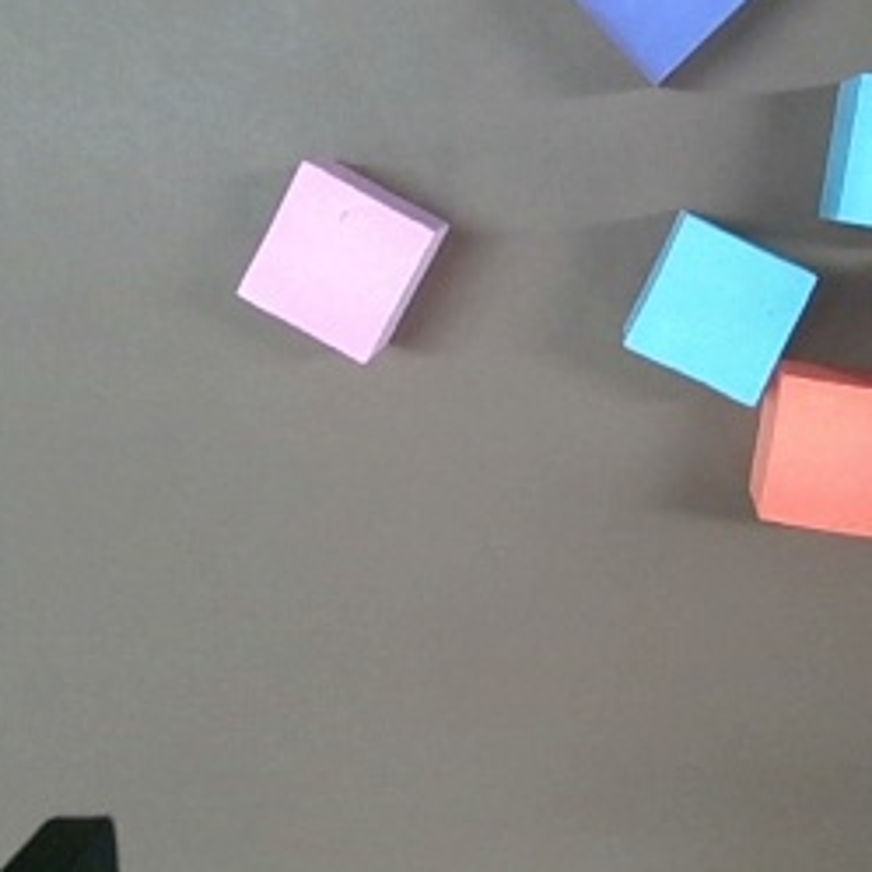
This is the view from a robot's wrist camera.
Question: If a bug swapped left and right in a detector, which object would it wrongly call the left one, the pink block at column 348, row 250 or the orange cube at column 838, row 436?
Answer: The orange cube.

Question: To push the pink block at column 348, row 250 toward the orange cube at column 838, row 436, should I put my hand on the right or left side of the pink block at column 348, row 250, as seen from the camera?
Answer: Left.

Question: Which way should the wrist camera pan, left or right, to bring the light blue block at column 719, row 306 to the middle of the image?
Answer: Right.

